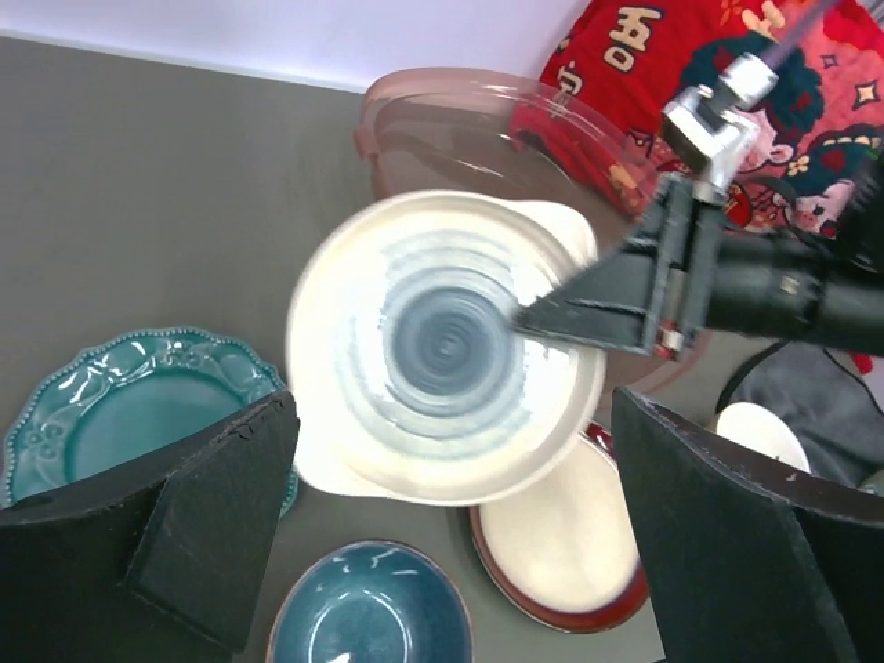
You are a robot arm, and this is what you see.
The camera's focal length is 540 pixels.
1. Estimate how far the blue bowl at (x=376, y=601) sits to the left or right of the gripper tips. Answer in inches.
left 2.3 inches
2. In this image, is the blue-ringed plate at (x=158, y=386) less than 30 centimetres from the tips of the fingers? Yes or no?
no
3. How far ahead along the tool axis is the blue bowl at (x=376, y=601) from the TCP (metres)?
0.026 metres
